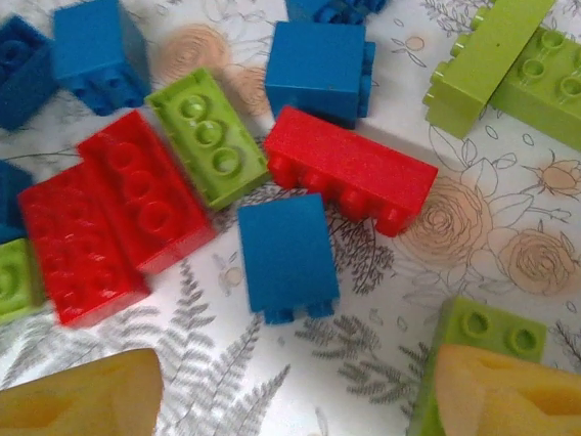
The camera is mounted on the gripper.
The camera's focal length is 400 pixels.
Is the blue brick located at x=285, y=257 farther from the camera than the point at x=206, y=77, or is it the other way around?
The point at x=206, y=77.

Which sits further from the lens, the point at x=175, y=339 or the point at x=310, y=299?
The point at x=175, y=339.

How much distance lies between the blue brick located at x=285, y=257 and the point at x=175, y=339, point to point?
6.6 centimeters.

Quick sanity check: the green brick located at x=485, y=332 more than 20 centimeters out from the camera?
No.

How far does the point at x=301, y=63 lie from the point of view of this shot?
16.1 centimeters.

Depth estimate for the point at x=423, y=245, please.
16.7 centimeters.

Give me the direct distance from the green brick located at x=485, y=332 to the point at x=423, y=245.
4.4 centimeters.

